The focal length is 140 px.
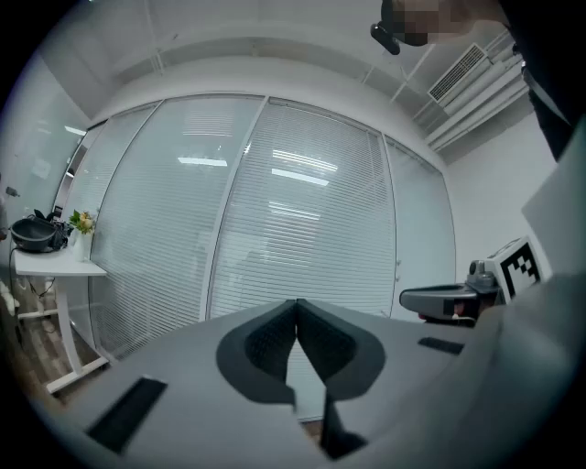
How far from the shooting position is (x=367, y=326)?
6.4 centimetres

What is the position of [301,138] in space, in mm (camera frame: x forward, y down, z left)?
(703, -554, -45)

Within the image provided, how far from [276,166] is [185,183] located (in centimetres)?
45.8

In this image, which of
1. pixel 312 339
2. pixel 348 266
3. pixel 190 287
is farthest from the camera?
pixel 348 266

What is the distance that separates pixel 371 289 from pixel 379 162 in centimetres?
83.5

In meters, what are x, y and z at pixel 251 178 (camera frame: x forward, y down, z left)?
(0.621, -0.272, 0.204)

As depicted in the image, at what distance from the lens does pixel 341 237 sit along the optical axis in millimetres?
672

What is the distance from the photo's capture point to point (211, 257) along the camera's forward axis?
0.539m

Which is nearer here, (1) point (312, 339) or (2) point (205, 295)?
(1) point (312, 339)

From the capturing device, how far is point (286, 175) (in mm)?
657

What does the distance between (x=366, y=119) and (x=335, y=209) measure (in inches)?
35.16

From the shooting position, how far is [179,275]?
50.0 cm

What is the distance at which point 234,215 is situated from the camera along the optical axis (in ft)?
1.924

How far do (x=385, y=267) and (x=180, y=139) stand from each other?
1.384m

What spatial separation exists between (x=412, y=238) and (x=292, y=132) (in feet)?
3.421

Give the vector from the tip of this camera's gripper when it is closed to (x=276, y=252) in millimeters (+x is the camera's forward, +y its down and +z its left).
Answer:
(495, 25, 87)

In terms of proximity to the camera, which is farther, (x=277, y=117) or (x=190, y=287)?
(x=277, y=117)

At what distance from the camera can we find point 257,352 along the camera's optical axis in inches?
2.47

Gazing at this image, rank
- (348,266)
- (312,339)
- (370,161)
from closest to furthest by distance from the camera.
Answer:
(312,339) → (348,266) → (370,161)

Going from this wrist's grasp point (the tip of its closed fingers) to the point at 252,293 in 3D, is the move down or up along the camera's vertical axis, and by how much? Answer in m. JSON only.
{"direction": "down", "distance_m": 0.205}

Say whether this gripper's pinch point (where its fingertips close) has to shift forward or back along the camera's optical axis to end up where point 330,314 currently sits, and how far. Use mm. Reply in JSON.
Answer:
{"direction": "back", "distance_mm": 27}

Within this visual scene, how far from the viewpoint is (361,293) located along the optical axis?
2.158ft

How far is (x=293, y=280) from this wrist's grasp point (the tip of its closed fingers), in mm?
518

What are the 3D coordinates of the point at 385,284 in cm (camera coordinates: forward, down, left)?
(69.3, 28.9, -52.8)

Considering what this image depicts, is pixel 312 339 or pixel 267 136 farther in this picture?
pixel 267 136

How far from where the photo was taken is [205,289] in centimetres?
51.4

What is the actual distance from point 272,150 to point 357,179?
50.9cm
